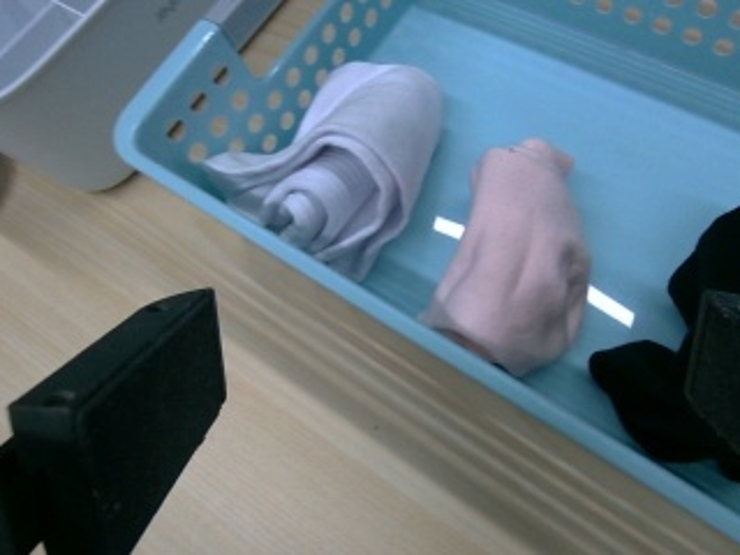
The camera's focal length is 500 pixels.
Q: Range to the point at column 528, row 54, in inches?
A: 10.5 in.
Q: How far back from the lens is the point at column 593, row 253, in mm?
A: 224 mm.
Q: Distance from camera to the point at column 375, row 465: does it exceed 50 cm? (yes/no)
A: No.
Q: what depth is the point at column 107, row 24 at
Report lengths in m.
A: 0.229 m.
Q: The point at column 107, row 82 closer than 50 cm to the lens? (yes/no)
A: Yes.
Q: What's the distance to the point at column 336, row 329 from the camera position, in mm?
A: 239 mm.
